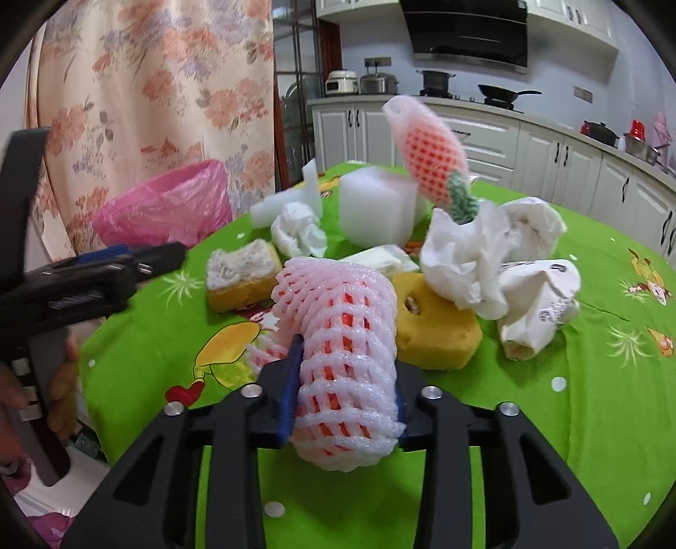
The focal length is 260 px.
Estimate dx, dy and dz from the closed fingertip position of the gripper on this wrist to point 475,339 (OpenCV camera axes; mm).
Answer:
(75, -2, 1)

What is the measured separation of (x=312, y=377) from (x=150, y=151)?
0.617m

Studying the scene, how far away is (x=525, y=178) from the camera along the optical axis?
1.216 metres

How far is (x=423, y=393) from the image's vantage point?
7.7 cm

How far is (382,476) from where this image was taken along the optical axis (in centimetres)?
10.2

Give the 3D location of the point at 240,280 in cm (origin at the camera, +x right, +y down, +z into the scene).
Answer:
(-7.7, 0.1, 19.3)

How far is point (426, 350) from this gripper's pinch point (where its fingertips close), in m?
0.046

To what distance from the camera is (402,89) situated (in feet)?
5.677

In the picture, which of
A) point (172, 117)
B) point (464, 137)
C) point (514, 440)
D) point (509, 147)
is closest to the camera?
point (514, 440)

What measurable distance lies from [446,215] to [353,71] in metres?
2.530

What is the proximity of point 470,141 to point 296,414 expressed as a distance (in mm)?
1727

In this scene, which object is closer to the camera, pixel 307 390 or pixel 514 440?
pixel 514 440

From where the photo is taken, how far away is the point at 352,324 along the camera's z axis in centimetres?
9.3

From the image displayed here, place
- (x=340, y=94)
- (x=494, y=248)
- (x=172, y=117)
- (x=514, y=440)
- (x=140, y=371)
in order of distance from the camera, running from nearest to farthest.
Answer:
(x=514, y=440), (x=494, y=248), (x=140, y=371), (x=172, y=117), (x=340, y=94)

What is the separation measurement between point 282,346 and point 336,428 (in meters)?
0.068

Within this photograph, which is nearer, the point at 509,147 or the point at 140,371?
the point at 140,371

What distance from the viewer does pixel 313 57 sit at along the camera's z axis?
5.597 ft

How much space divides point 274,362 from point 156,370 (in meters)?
0.140

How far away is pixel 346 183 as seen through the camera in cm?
22.5

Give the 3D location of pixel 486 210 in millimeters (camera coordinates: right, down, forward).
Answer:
(89, -41, 136)

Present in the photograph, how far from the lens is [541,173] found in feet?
3.715

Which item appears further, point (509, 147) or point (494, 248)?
point (509, 147)

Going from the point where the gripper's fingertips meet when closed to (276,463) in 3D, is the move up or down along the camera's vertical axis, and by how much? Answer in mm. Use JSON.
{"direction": "down", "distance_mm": 62}

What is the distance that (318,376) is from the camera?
84 millimetres

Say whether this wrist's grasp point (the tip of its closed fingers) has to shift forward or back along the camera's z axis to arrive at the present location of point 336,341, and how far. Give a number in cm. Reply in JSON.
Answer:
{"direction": "back", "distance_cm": 4.1}

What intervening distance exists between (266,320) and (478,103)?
5.668 ft

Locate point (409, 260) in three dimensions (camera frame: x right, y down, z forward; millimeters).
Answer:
(58, -15, 210)
